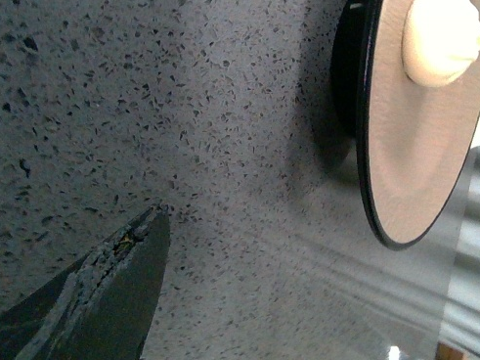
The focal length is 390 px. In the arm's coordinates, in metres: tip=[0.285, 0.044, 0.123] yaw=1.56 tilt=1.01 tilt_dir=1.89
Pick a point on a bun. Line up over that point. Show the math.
Bun: pixel (442, 35)
Spot straight below the gripper: (153, 166)
Offset right in the picture ≈ 0.150 m
Offset up in the picture ≈ 0.046 m
Picture right, in the arm's axes = (cos(yaw), sin(yaw)) = (cos(1.56), sin(1.56)) = (0.011, 1.000)
Picture up, in the arm's axes = (-sin(yaw), cos(yaw)) = (-1.000, 0.011)
Move = offset right · picture right + offset up · picture up = 0.150 · (0.011, 1.000) + 0.046 · (-1.000, 0.011) = (-0.044, 0.151) m
Goal = tip + move = (0.285, 0.044) + (-0.044, 0.151) = (0.241, 0.195) m
Distance to move = √((-0.044)² + 0.151²) = 0.157 m
Lined up to begin with (within 0.02 m)? 0.157 ≥ 0.02, so no
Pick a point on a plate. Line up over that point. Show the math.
Plate: pixel (435, 173)
Spot straight below the gripper: (153, 166)
Offset right in the picture ≈ 0.206 m
Offset up in the picture ≈ -0.054 m
Picture right, in the arm's axes = (cos(yaw), sin(yaw)) = (cos(1.56), sin(1.56)) = (0.011, 1.000)
Picture up, in the arm's axes = (-sin(yaw), cos(yaw)) = (-1.000, 0.011)
Move = offset right · picture right + offset up · picture up = 0.206 · (0.011, 1.000) + (-0.054) · (-1.000, 0.011) = (0.056, 0.205) m
Goal = tip + move = (0.285, 0.044) + (0.056, 0.205) = (0.341, 0.249) m
Distance to move = √(0.056² + 0.205²) = 0.213 m
Lined up to begin with (within 0.02 m)? 0.213 ≥ 0.02, so no
